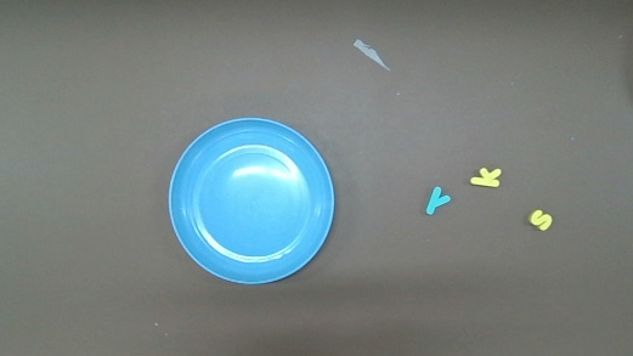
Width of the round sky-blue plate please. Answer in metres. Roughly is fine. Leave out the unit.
0.20
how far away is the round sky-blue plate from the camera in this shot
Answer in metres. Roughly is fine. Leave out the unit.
0.58
